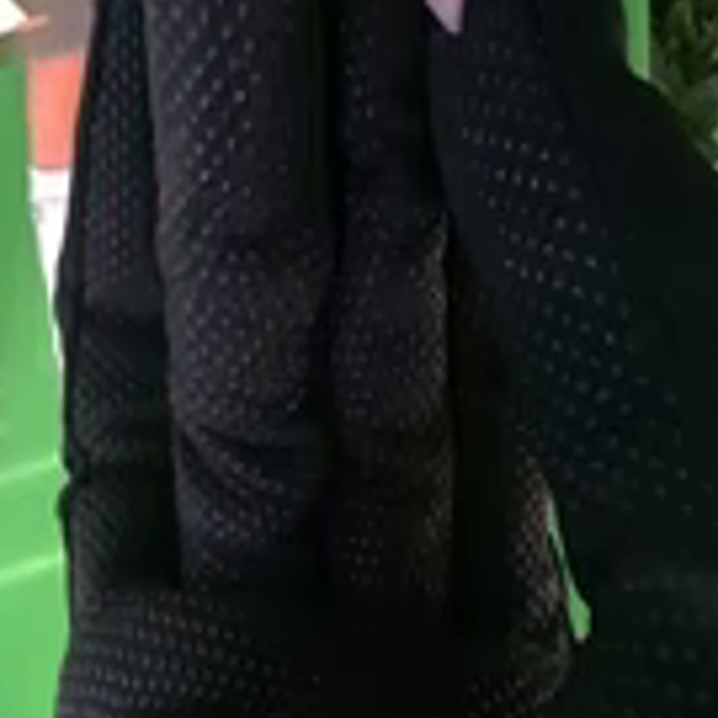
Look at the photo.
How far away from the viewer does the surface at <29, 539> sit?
~1128 millimeters
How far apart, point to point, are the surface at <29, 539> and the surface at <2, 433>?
~131 millimeters
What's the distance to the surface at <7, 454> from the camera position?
~1094 millimeters
